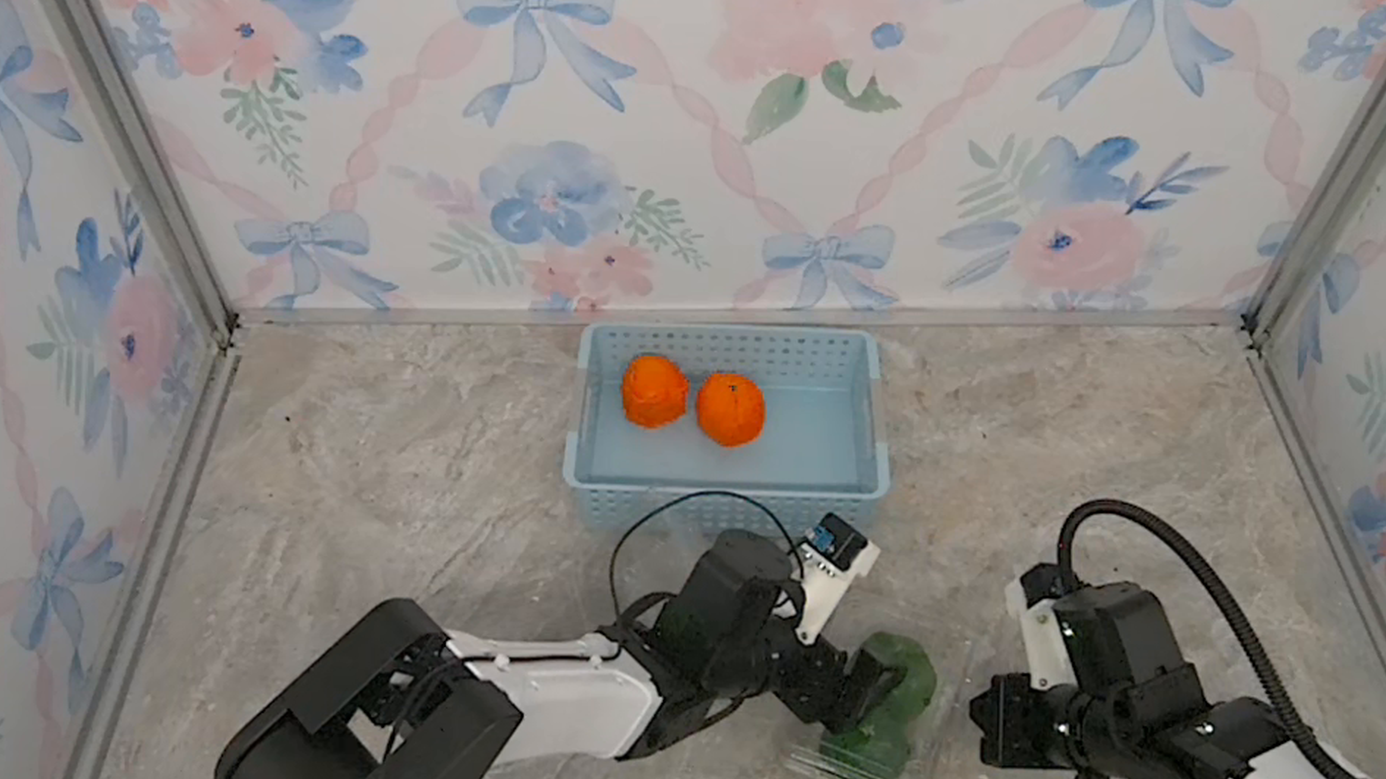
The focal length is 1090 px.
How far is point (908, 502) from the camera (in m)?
1.08
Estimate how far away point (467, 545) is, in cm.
104.3
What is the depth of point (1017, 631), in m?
0.99
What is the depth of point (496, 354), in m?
1.20
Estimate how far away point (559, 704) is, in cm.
56.1
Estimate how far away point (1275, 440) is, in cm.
113.4
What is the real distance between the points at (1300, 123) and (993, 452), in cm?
43.5
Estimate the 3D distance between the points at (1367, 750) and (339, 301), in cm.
110.7
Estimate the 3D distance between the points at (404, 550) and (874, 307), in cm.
59.8
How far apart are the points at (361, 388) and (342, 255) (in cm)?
15.4
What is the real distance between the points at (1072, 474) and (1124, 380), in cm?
15.0
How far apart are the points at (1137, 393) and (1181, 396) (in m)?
0.05
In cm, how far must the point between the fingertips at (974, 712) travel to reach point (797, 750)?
15.5
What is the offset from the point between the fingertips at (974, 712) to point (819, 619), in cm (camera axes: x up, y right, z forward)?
8.8, -13.5, -7.6
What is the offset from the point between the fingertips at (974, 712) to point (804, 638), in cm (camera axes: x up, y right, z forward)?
7.3, -14.6, -7.3
